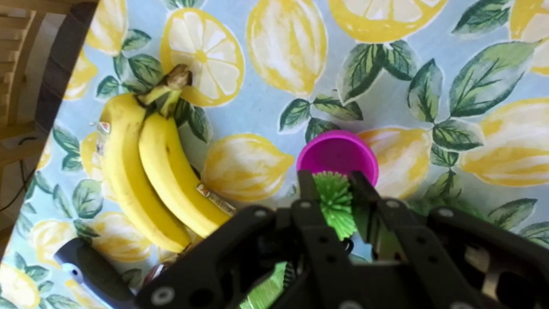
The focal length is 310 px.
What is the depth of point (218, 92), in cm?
27.2
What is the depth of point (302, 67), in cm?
24.9
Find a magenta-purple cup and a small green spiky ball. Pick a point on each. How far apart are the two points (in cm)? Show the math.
Magenta-purple cup: pixel (337, 149), depth ≈ 25.2 cm
Small green spiky ball: pixel (335, 202), depth ≈ 16.1 cm
Gap in the image plane ≈ 3.4 cm
Depth gap = 25.2 - 16.1 = 9.1 cm
Total distance = √(gap in the image plane² + depth gap²) = √(3.4² + 9.1²) = 9.7 cm
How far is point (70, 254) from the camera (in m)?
0.35
